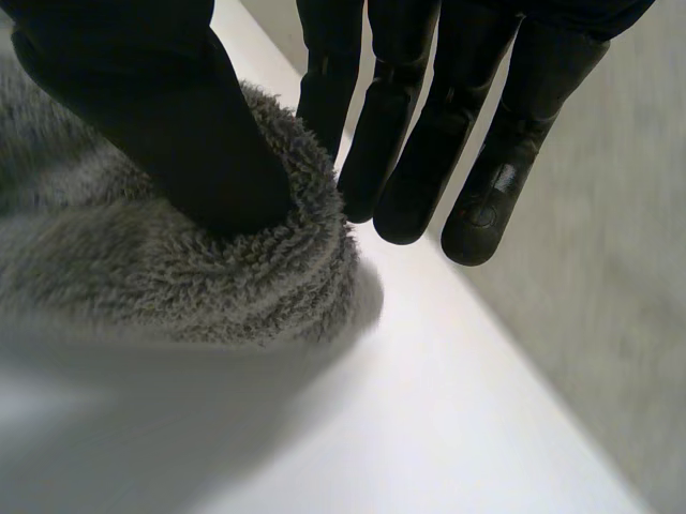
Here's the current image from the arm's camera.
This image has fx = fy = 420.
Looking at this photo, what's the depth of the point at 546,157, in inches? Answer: 21.1
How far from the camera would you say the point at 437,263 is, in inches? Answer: 21.6
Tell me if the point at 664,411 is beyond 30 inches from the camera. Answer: no
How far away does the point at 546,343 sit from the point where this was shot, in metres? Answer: 0.553
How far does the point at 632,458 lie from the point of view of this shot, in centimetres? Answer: 51.2
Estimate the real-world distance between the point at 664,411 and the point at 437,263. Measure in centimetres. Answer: 31.3
